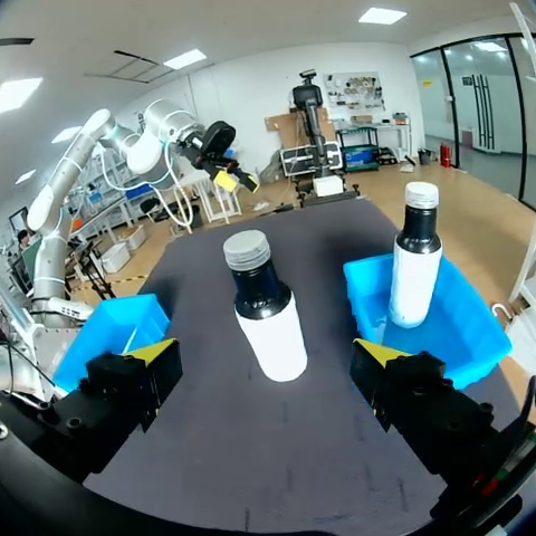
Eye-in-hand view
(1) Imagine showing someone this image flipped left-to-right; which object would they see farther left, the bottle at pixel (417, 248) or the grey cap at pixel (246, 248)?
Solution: The bottle
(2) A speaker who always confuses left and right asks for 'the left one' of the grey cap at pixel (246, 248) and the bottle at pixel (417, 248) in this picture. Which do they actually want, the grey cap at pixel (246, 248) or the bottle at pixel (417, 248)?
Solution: The bottle
